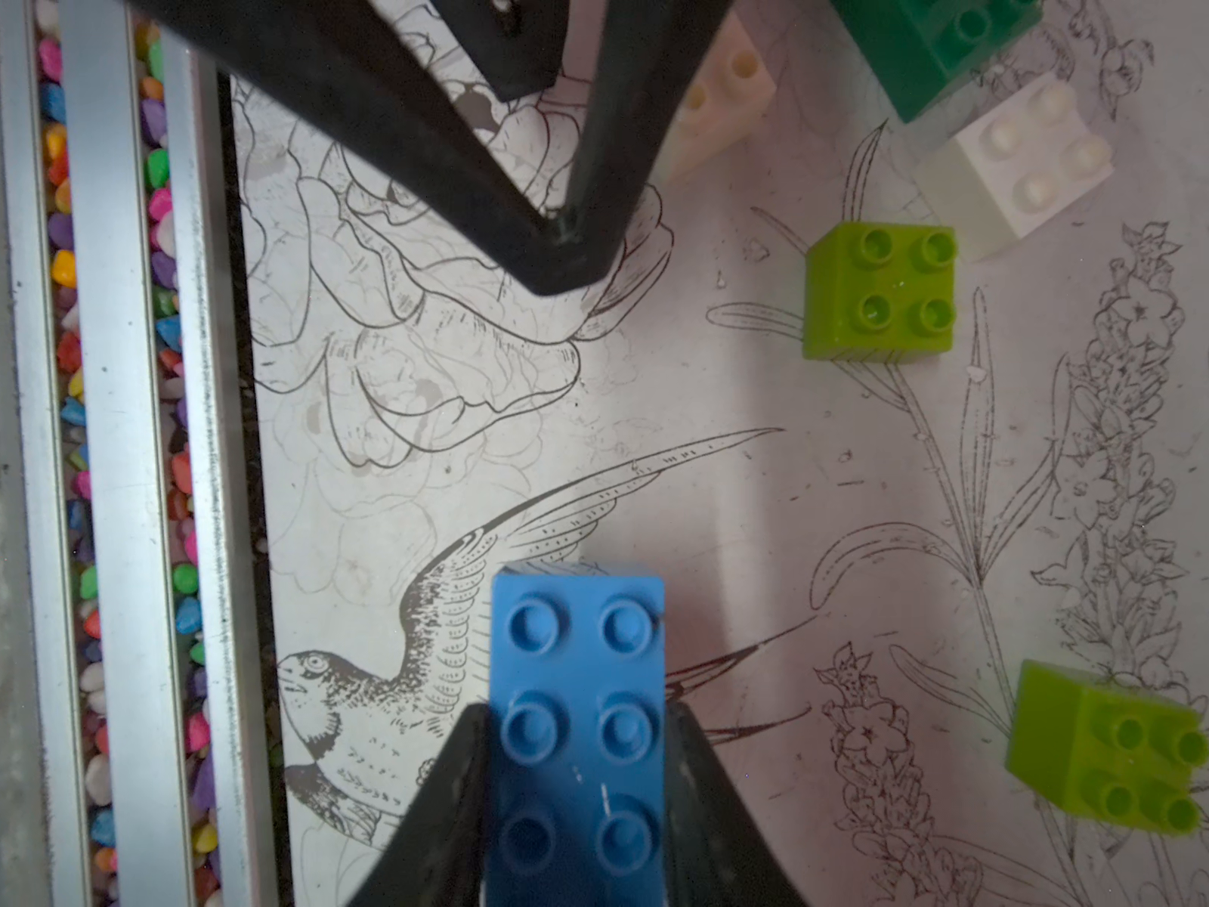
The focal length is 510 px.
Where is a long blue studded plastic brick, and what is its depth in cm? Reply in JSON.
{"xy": [574, 829], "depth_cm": 8.3}
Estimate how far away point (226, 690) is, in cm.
15.0
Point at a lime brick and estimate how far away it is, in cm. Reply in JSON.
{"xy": [1108, 747], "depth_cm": 13.2}
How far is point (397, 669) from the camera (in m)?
0.152
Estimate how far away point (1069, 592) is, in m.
0.154
